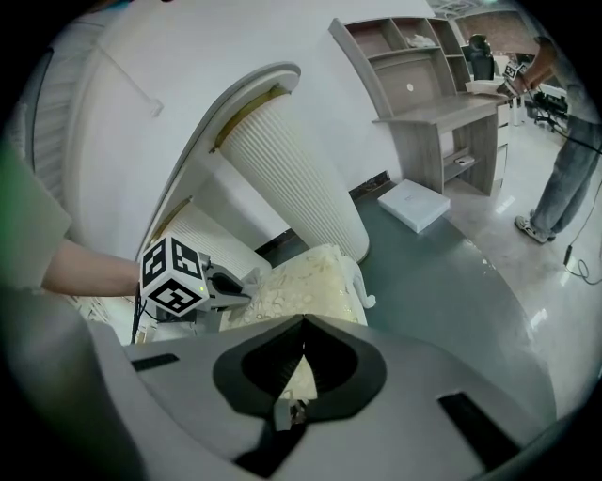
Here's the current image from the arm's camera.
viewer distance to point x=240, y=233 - 104.9 cm
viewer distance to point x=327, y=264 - 23.6 cm
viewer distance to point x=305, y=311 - 19.7 cm
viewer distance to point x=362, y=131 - 67.9 cm
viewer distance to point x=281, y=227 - 109.3 cm
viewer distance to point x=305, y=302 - 20.7 cm
